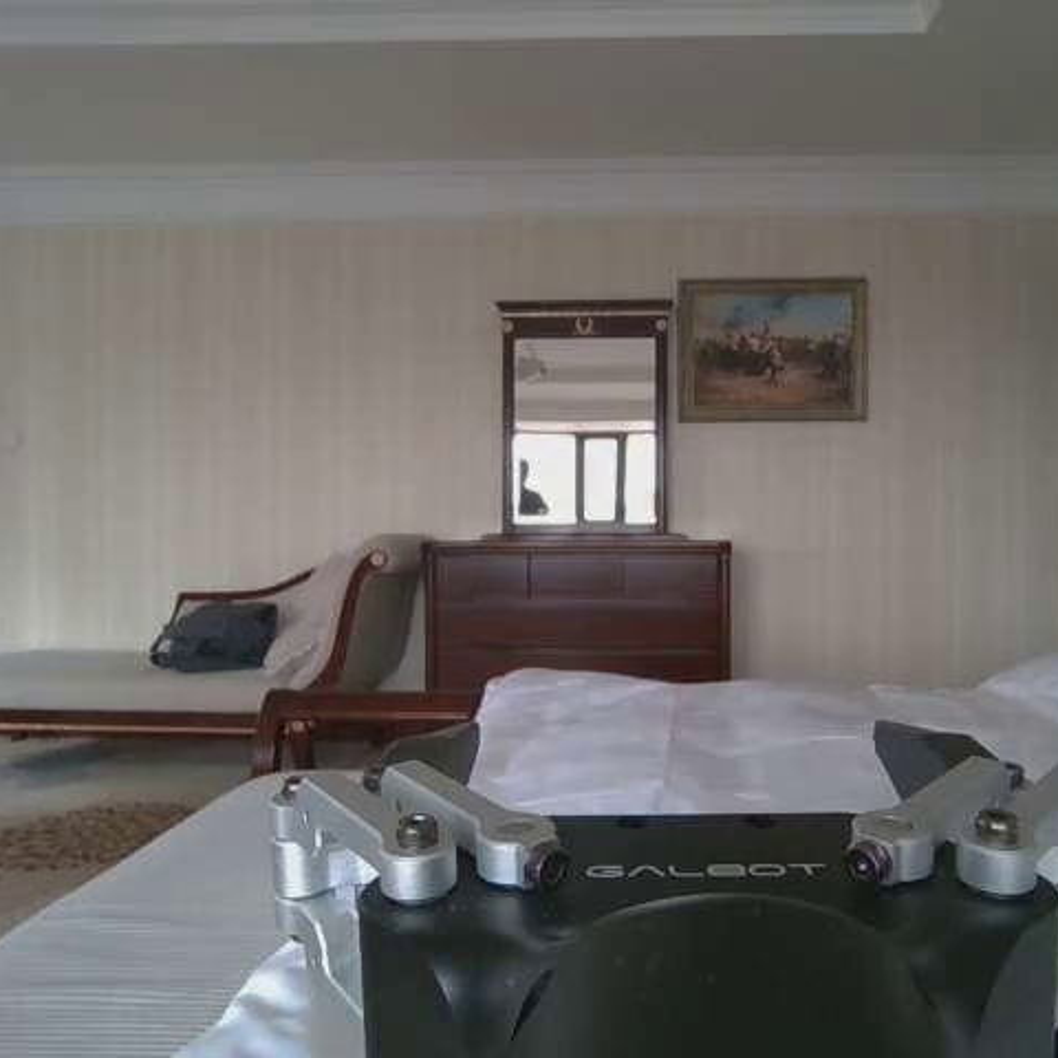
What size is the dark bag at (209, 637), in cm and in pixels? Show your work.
Real span ≈ 43.7 cm
Edge pixels: (159, 637), (274, 637)
Span in pixels = 274 − 159 = 115 px
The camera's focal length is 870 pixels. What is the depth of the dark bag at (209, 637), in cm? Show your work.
Depth = focal length × real span / span in pixels = 870 × 43.7 / 115 = 330.6 cm
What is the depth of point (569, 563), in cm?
325.6
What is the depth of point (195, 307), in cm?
375.1
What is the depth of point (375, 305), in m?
3.736
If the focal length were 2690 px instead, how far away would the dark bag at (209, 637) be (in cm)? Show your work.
Depth = focal length × real span / span in pixels = 2690 × 43.7 / 115 = 1022.2 cm
